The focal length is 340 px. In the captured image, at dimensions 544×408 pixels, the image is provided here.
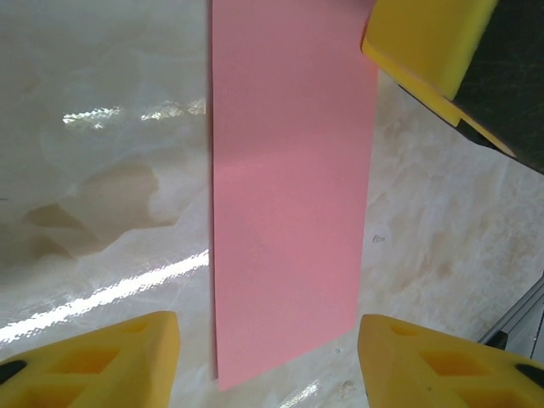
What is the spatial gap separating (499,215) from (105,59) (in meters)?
0.370

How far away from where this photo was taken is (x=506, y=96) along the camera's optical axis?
0.242 feet

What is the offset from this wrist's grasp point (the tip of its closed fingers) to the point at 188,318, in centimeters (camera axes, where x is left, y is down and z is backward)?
(3.4, 1.4, -4.9)

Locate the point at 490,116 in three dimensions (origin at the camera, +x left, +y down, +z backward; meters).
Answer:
(-0.052, -0.021, -0.076)

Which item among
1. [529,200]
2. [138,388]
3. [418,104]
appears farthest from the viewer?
[529,200]

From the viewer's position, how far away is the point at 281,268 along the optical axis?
0.553ft

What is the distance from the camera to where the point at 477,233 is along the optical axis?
311mm

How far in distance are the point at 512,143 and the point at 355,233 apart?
124 mm

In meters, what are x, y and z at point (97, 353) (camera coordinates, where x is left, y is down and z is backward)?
(0.036, 0.031, -0.071)

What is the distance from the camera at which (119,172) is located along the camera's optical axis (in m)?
0.111

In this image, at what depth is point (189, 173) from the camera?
4.97 inches

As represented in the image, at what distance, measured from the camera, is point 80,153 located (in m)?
0.103

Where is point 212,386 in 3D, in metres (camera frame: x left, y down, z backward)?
(0.026, 0.088, -0.163)

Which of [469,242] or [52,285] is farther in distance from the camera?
[469,242]

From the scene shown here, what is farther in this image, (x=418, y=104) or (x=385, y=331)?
(x=418, y=104)

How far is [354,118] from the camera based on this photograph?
0.560 feet

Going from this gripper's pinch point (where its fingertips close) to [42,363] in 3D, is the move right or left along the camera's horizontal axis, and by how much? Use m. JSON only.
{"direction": "left", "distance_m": 0.044}

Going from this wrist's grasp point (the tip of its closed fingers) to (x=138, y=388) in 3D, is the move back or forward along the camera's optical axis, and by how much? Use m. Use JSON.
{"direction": "back", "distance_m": 0.027}

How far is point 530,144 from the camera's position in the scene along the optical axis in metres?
0.076

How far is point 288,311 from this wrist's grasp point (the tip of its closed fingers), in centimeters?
9.0

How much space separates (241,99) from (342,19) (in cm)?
6.4

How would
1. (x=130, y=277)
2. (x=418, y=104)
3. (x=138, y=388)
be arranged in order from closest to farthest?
(x=138, y=388) → (x=130, y=277) → (x=418, y=104)

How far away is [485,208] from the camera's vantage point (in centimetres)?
30.8

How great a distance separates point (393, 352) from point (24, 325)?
0.111 m

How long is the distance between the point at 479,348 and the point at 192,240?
3.94 inches

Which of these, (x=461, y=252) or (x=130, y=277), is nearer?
(x=130, y=277)

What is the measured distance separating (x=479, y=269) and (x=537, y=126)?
32.2 cm
